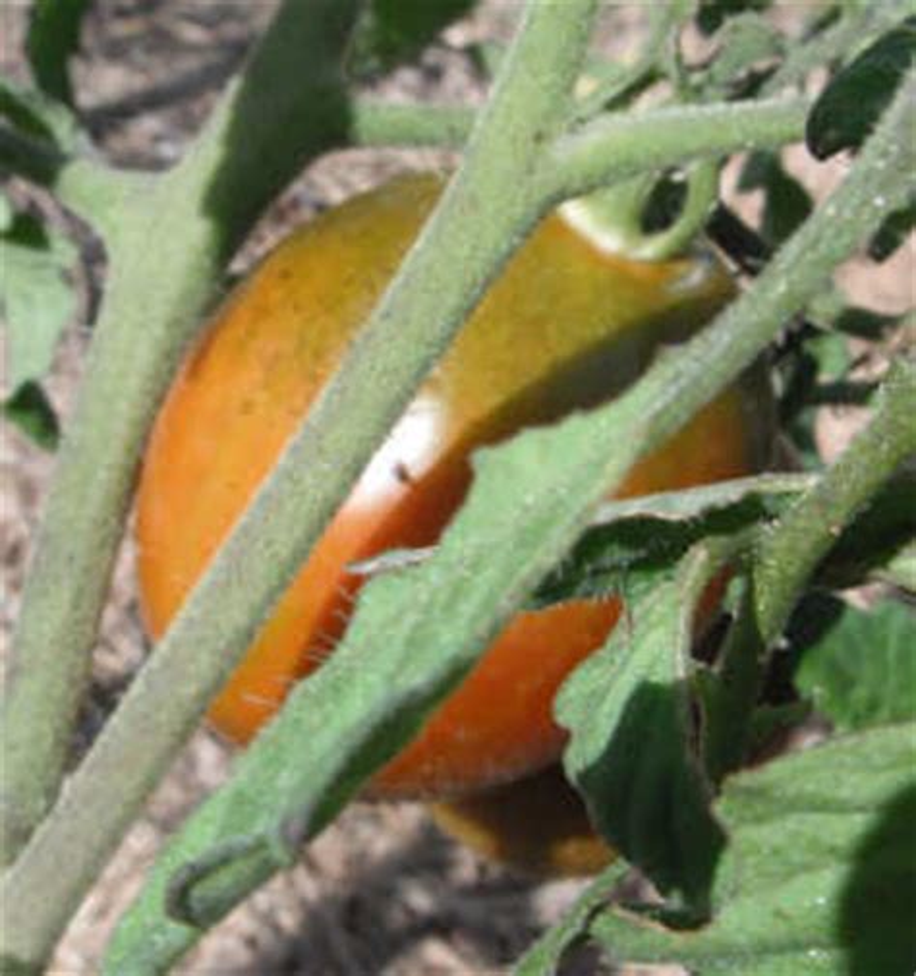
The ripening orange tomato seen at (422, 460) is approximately 7 centimeters in width.
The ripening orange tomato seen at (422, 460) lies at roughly 37 centimeters from the camera.
